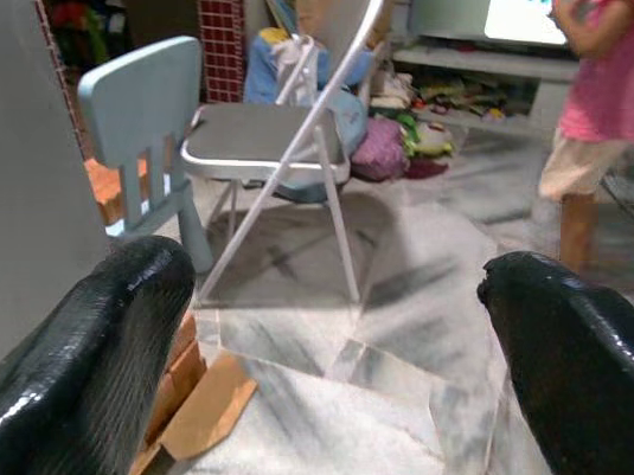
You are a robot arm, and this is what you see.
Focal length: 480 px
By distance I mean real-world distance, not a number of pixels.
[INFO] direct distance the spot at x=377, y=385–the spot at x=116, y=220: 0.663m
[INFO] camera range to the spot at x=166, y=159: 1.062m
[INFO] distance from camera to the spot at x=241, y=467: 0.884m
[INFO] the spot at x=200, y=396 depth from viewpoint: 0.923m
